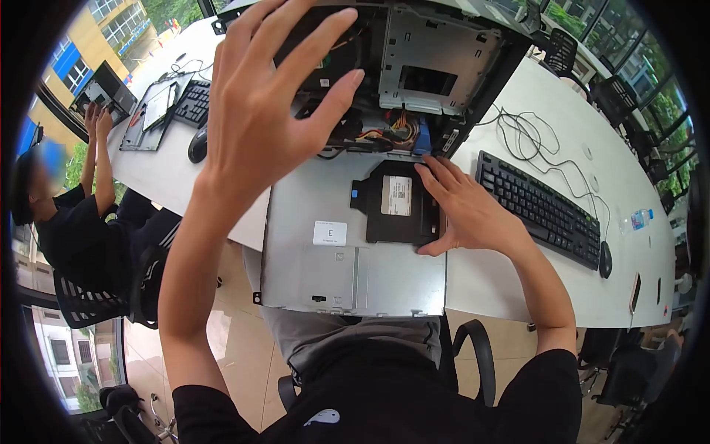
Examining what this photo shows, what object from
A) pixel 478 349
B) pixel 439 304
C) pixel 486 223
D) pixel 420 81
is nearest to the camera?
pixel 486 223

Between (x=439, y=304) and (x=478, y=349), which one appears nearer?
(x=439, y=304)

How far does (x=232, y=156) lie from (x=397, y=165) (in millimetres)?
271

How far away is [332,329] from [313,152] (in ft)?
1.67

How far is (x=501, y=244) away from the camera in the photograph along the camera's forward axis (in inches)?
9.18

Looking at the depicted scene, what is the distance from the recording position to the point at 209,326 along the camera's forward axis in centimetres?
99.3

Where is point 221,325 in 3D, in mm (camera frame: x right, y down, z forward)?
(-758, 575, 984)

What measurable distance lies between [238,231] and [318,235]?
0.444 feet

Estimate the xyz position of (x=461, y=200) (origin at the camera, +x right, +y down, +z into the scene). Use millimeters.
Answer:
(128, -25, 264)

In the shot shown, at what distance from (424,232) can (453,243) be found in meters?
0.05

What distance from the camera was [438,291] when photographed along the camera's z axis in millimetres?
328

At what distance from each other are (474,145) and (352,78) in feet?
1.19

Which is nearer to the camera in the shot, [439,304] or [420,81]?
[420,81]

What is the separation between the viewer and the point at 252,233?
1.091 ft

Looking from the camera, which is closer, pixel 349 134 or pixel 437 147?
pixel 349 134

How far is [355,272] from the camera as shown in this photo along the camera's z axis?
1.060 feet

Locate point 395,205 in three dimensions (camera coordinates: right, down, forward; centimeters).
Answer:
(5.4, -2.3, 34.2)

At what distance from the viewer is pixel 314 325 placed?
525 mm

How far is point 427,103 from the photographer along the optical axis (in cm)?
27.0

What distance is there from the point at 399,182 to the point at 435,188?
68 millimetres

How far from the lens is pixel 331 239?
1.130 ft

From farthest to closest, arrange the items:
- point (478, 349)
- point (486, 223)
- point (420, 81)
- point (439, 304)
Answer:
point (478, 349) → point (439, 304) → point (420, 81) → point (486, 223)

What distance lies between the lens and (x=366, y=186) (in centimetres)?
35.2
